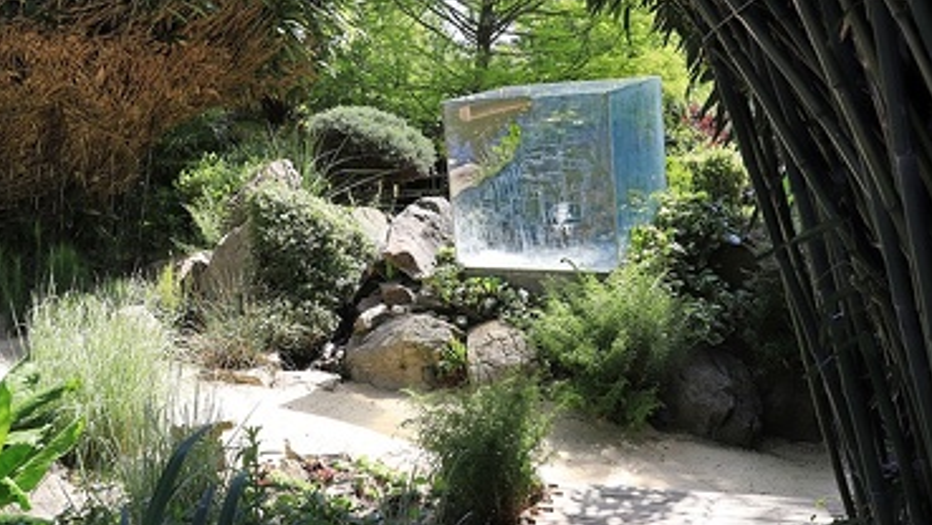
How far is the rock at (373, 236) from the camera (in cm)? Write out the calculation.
Edge pixels: (354, 207), (380, 259)
True span ≈ 40.0 cm
Span in the image = √((380 - 354)² + (259 - 207)²) = 58 px
Focal length ≈ 1070 px
Distance = focal length · true span / span in the image = 1070 · 40.0 / 58 = 737.9 cm
